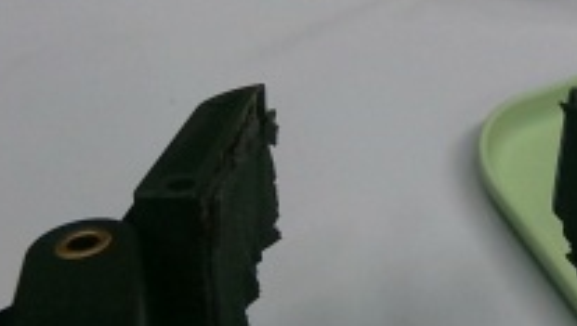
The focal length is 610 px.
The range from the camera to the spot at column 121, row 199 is 9.4 inches.
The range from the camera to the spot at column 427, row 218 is 8.7 inches.
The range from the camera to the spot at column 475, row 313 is 7.7 inches.
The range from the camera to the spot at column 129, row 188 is 9.5 inches.
